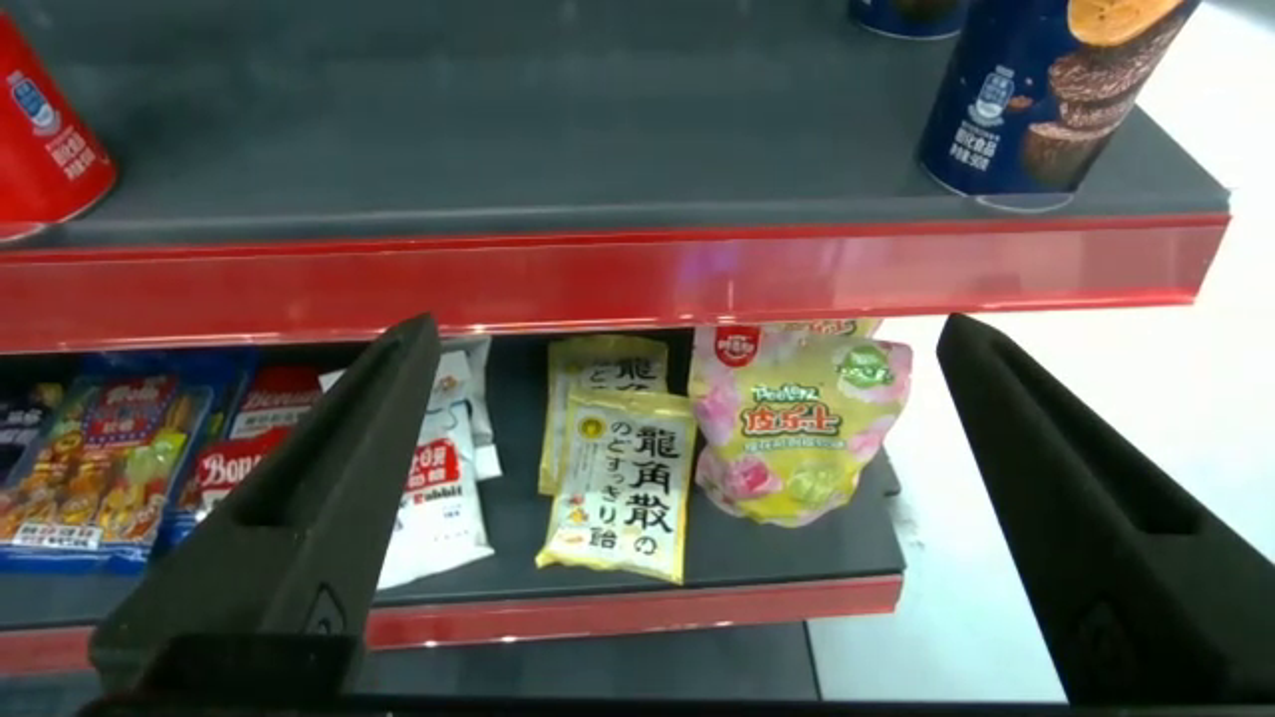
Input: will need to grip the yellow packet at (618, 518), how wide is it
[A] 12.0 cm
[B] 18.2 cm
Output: [A]
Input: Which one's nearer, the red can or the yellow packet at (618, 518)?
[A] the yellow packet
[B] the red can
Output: [B]
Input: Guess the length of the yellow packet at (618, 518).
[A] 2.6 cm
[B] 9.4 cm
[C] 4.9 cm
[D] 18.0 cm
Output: [D]
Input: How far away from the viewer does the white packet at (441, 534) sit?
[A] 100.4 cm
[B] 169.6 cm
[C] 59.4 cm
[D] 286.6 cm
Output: [C]
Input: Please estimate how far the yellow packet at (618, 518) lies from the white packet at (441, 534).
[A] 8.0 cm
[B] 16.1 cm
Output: [B]
